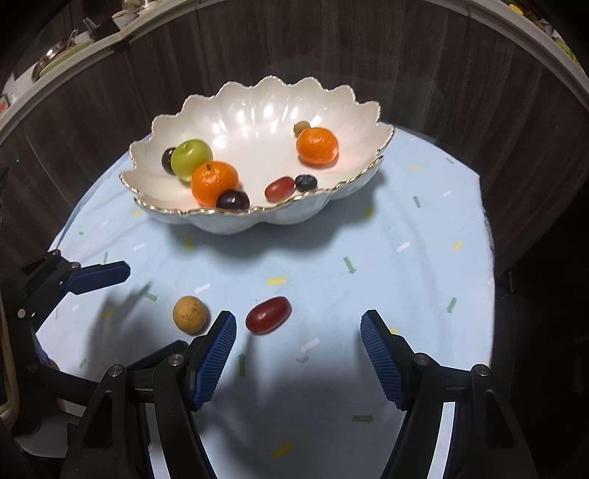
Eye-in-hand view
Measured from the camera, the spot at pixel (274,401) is 12.5 centimetres away.
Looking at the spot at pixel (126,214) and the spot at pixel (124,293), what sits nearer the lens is the spot at pixel (124,293).
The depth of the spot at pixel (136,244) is 19.7 centimetres.
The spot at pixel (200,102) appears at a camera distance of 25.6 centimetres.
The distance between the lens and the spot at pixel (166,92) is 51.1 centimetres.
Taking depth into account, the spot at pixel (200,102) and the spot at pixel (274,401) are 36.5 centimetres apart.
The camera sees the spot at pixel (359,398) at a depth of 12.3 centimetres.
